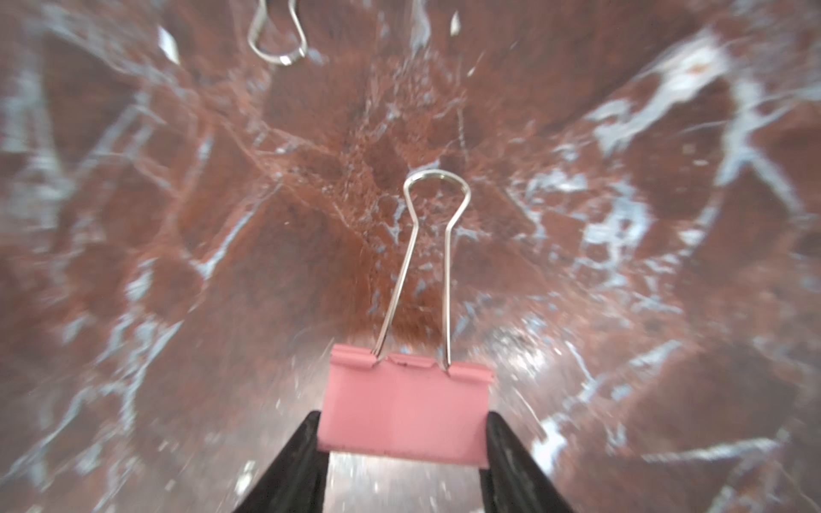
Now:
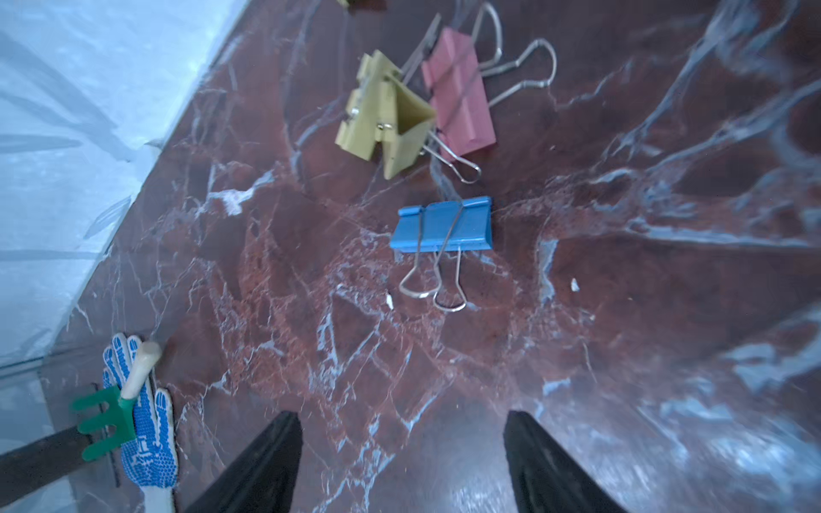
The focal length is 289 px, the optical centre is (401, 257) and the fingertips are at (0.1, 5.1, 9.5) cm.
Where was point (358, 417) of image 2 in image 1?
[108, 272]
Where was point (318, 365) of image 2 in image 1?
[7, 186]
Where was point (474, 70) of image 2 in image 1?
out of view
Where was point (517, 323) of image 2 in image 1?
[379, 82]
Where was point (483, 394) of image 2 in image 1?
[326, 199]
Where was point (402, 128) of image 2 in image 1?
out of view
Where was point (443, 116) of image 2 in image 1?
out of view
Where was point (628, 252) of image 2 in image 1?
out of view
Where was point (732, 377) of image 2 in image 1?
[592, 140]
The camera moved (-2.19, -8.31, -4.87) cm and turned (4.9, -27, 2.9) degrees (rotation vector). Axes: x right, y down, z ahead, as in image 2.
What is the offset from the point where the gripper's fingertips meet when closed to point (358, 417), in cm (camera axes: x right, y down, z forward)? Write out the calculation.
Match in image 1: (108, 272)
Lens distortion: small, but non-square pixels can throw off triangulation
Estimated depth: about 20.4 cm
Right of the camera: about -3.0 cm
Down from the camera: about 10.5 cm
From the fingertips = (right, down, depth) - fingertips = (-3.0, 10.5, 20.4) - (0.1, 5.1, 9.5) = (-3.1, 5.4, 10.9) cm
If I closed now, would that point be between the fingertips? no
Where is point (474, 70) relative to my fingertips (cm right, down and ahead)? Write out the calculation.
Match in image 1: out of view, so can't triangulate
Estimated depth: about 14.1 cm
Right of the camera: about 3.6 cm
Down from the camera: about -8.5 cm
From the fingertips = (right, down, depth) - fingertips = (3.6, -8.5, 14.1) - (0.1, 5.1, 9.5) = (3.5, -13.6, 4.6) cm
If I closed now, would that point be between the fingertips? no
